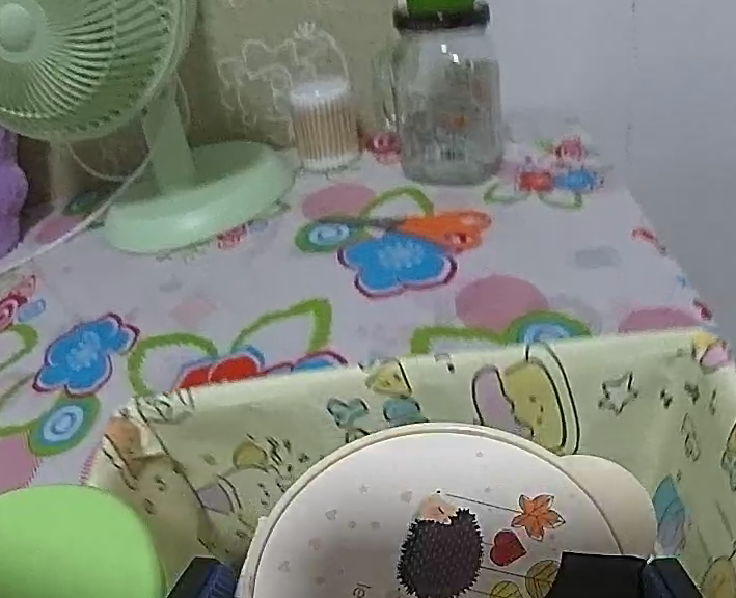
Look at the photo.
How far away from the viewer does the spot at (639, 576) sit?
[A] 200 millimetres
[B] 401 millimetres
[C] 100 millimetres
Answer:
[C]
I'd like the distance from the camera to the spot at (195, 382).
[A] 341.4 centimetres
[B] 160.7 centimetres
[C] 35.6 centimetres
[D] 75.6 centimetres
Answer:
[C]
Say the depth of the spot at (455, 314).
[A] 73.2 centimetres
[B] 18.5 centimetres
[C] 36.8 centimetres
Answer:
[C]
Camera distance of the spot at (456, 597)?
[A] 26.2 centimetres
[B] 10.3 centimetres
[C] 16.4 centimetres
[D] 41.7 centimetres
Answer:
[B]
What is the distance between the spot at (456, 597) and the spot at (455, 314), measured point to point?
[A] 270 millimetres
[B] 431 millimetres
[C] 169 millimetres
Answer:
[A]
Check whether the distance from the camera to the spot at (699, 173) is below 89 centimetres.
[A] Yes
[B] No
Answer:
[A]
